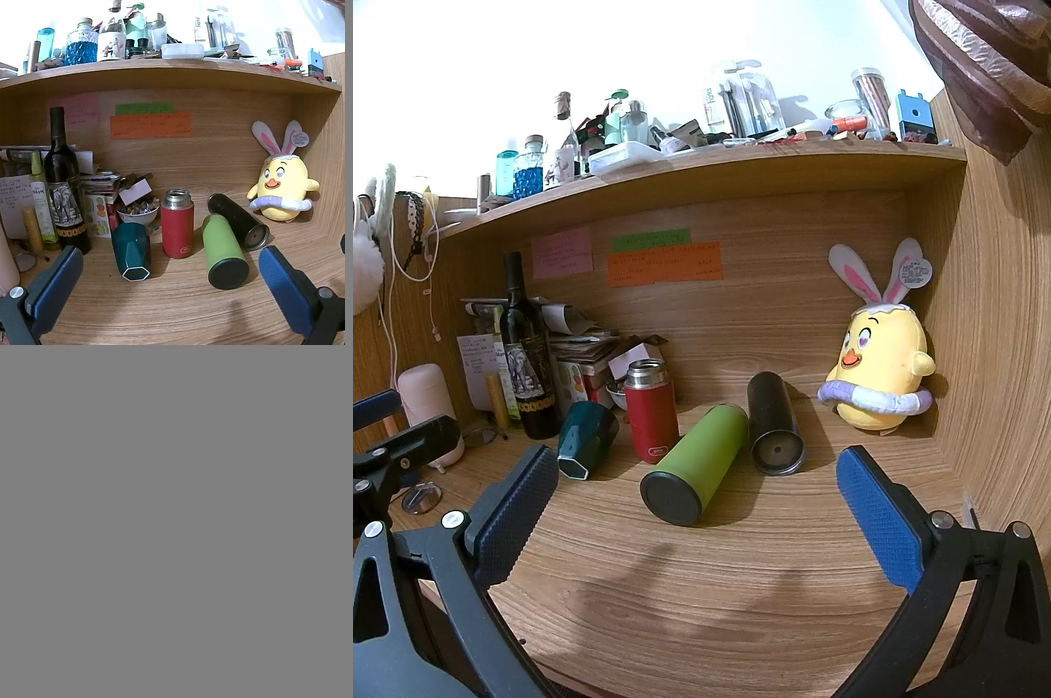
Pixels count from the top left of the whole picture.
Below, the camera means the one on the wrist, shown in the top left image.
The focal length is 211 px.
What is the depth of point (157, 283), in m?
0.33
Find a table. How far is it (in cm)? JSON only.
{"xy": [171, 337], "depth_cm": 22.5}
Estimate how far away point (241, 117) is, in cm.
54.9
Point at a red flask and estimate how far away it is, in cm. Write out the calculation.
Location: (177, 227)
Edges: (177, 188), (177, 258)
Size in the image = 258 - 188 = 70 px
Actual size ≈ 13.6 cm
Distance from the camera = focal length · actual size / size in the image = 211 · 13.6 / 70 = 41.0 cm
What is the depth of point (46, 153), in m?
0.36
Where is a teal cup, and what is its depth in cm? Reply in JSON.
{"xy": [132, 254], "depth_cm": 33.0}
